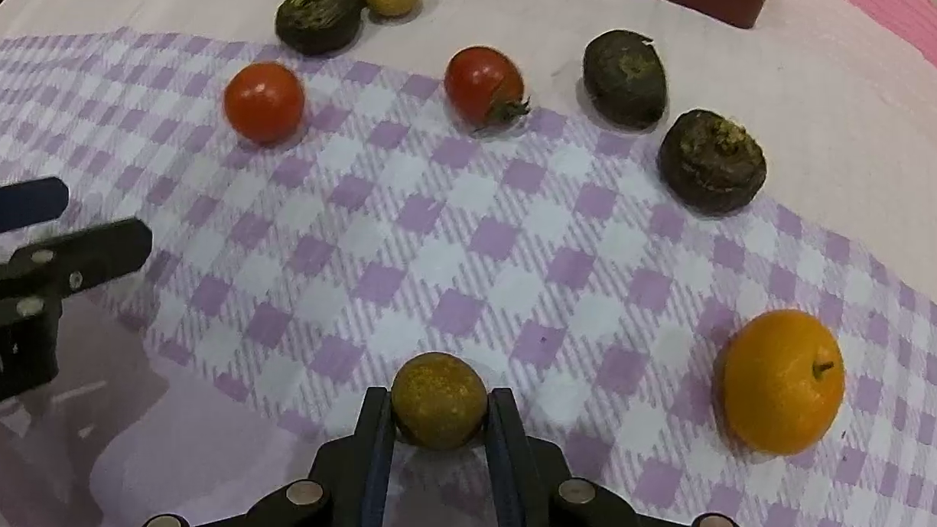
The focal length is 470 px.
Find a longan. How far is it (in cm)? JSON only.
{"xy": [437, 400], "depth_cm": 10.6}
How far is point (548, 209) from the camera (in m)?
0.149
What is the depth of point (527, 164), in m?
0.157
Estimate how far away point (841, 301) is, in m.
0.129
